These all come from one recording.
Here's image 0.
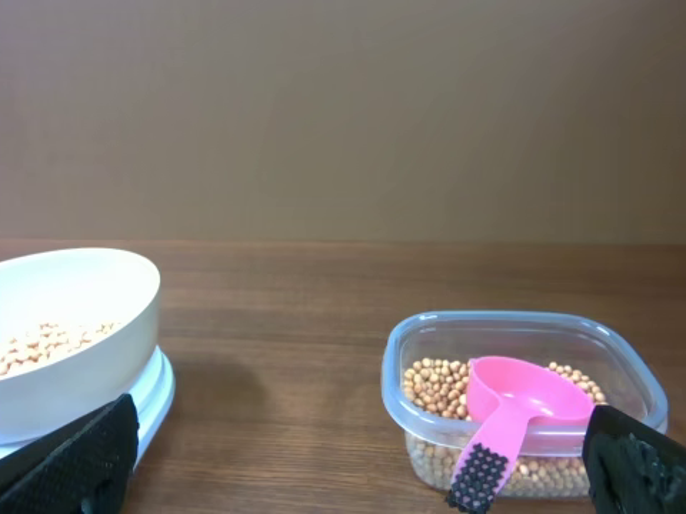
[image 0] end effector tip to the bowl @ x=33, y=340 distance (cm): 33.8
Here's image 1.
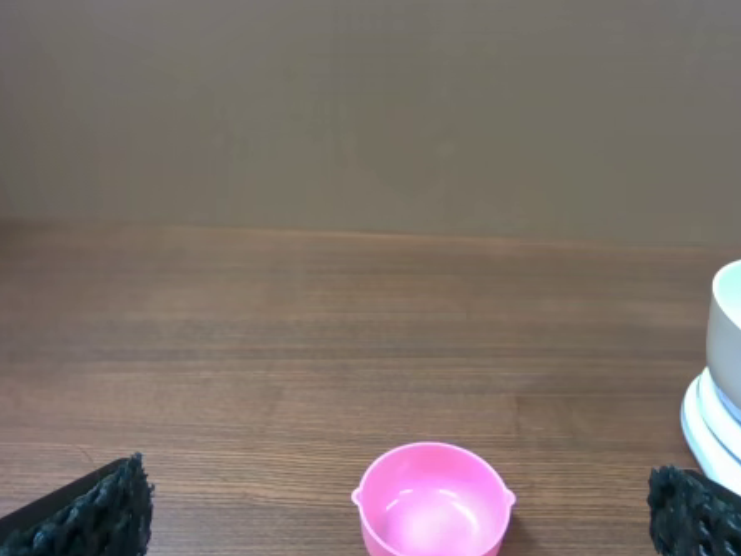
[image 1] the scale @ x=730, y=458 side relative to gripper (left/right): right
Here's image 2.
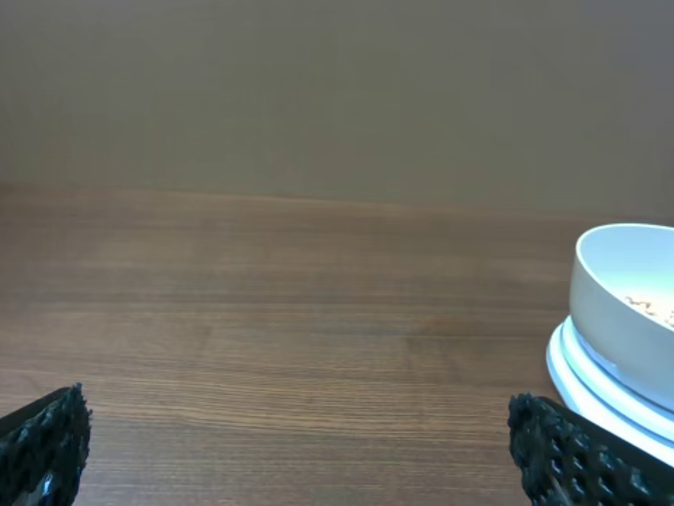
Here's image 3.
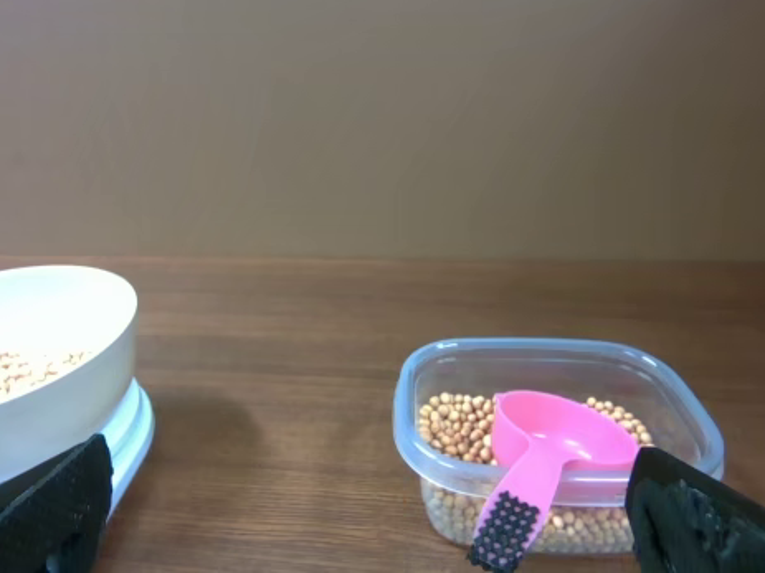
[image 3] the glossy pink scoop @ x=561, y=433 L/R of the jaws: right
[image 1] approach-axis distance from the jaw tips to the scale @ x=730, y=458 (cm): 16.5
